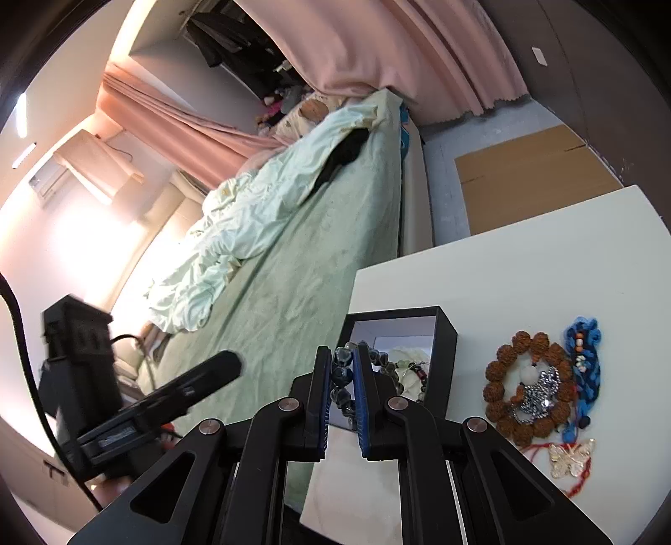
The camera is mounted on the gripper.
I want to know how far the spot at (450,249) is from the camera. In m, please. 0.305 meters
What's the distance from my viewpoint to the spot at (306,108), in m? 1.464 meters
What distance is the spot at (192,215) from the camera at, in m? 2.116 meters
What's the camera's distance to the spot at (288,379), in m? 0.371 meters
what depth is the spot at (508,149) at
In m, please. 0.906 meters
